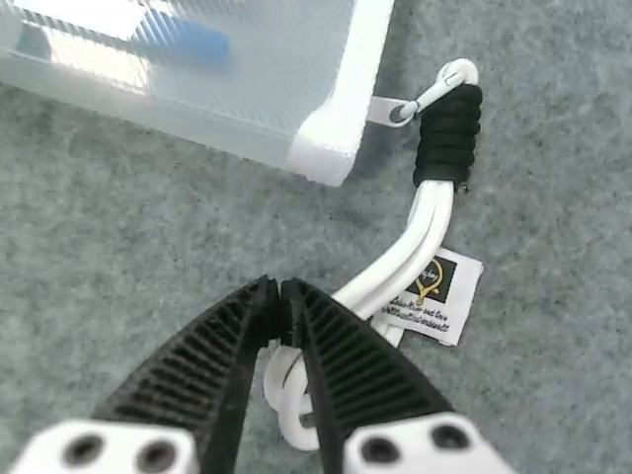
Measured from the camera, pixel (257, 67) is 0.139 meters away.
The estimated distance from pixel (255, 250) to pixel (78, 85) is 0.072 meters.
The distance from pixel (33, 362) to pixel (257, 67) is 0.110 meters.
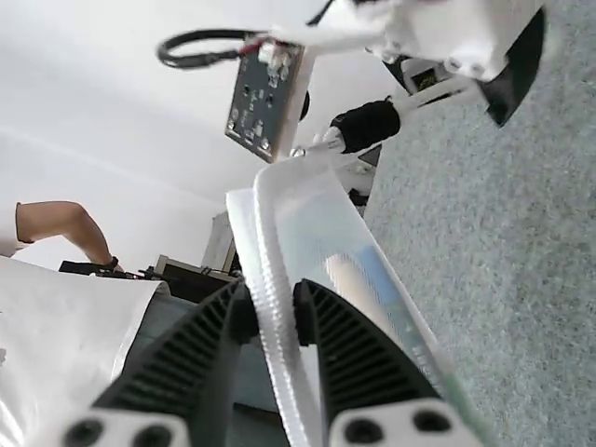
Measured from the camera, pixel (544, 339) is 0.317 meters away.
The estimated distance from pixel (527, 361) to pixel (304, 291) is 0.282 meters.
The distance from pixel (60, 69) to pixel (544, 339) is 1.494 meters.
